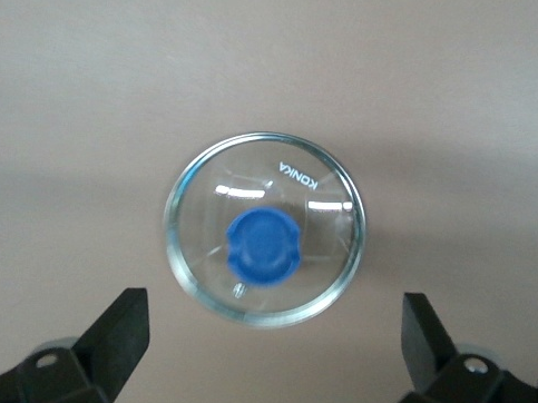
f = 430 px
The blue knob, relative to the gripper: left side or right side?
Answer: left
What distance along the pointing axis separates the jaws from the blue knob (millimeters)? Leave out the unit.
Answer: 160
